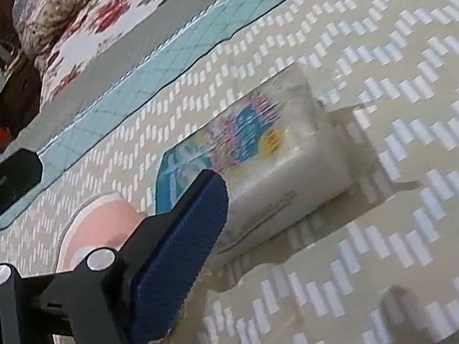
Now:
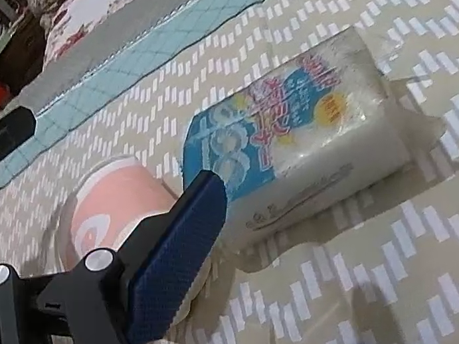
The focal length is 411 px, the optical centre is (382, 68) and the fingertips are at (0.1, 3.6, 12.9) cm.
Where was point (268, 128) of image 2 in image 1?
[222, 162]
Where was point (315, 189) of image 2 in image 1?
[265, 215]
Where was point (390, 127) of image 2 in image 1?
[327, 156]
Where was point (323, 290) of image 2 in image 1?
[280, 305]
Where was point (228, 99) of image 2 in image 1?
[191, 136]
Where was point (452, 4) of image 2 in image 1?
[397, 29]
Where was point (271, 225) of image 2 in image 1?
[232, 248]
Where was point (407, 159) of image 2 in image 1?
[350, 183]
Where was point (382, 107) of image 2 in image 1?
[314, 138]
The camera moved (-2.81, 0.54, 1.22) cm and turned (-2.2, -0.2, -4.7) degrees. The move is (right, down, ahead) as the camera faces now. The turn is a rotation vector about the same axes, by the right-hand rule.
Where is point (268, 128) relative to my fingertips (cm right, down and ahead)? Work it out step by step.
Same point in image 1: (222, 162)
Lens distortion: too large to triangulate
Estimated depth: about 16.4 cm
Right of the camera: about -4.7 cm
Down from the camera: about 2.5 cm
From the fingertips = (right, down, depth) - fingertips = (-4.7, 2.5, 16.4) - (0.1, 3.6, 12.9) = (-4.8, -1.1, 3.5) cm
If I closed now, would that point be between the fingertips? no
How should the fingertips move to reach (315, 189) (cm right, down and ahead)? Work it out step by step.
Same point in image 1: (265, 215)
Lens distortion: too large to triangulate
Estimated depth: about 15.4 cm
Right of the camera: about -2.6 cm
Down from the camera: about 4.7 cm
From the fingertips = (right, down, depth) - fingertips = (-2.6, 4.7, 15.4) - (0.1, 3.6, 12.9) = (-2.7, 1.1, 2.5) cm
If I closed now, would that point be between the fingertips? no
